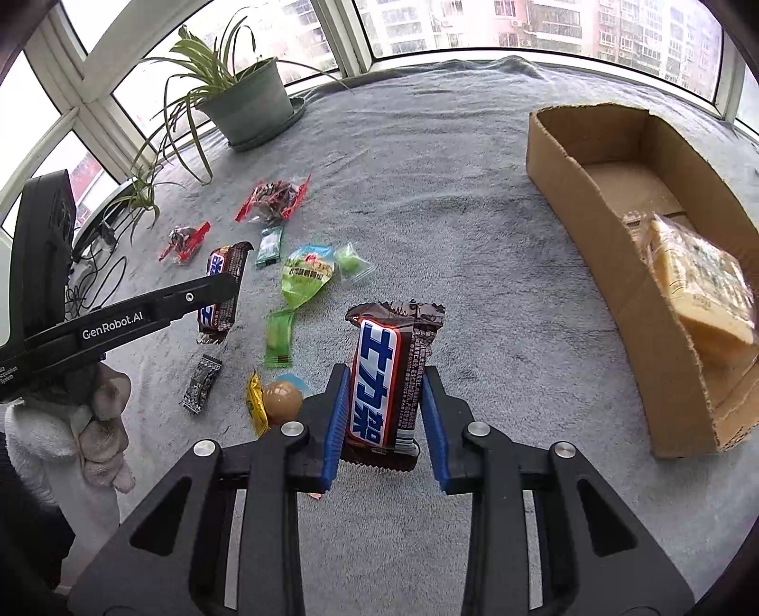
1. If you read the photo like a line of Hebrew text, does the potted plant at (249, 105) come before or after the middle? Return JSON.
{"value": "after"}
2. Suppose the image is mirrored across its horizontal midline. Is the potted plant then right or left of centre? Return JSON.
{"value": "left"}
